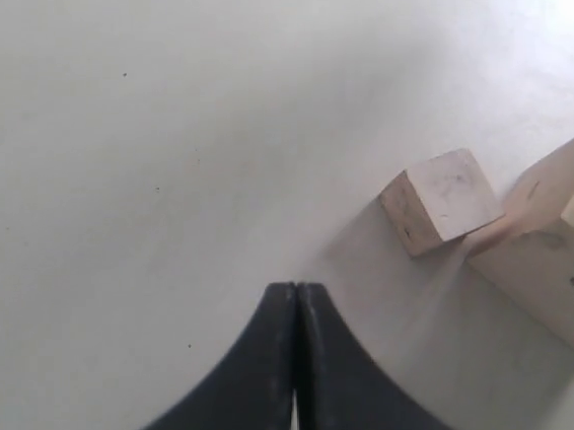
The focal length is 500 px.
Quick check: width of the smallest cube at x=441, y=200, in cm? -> Close to 5.2 centimetres.
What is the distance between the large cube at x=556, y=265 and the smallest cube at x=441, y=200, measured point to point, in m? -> They're about 0.056 metres apart.
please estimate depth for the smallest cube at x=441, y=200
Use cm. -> The depth is 24.0 centimetres.
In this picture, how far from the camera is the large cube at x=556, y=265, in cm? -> Around 22.5 centimetres.
